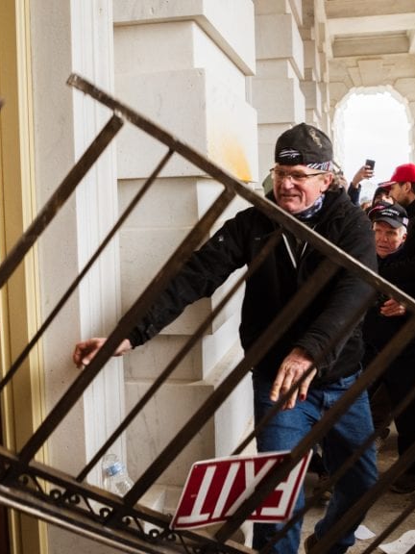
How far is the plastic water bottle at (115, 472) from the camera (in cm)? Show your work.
Edges: (105, 455), (123, 495)
Physical span ≈ 17.5 cm
Apparent span = √((123 − 105)² + (495 − 455)²) = 44 px
Focal length ≈ 790 px
Distance = focal length × physical span ÷ apparent span = 790 × 17.5 ÷ 44 = 314.2 cm
